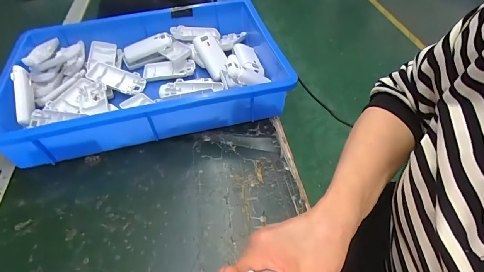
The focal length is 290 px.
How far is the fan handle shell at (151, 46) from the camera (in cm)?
55.9
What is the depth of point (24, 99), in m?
0.425
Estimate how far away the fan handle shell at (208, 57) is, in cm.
53.1
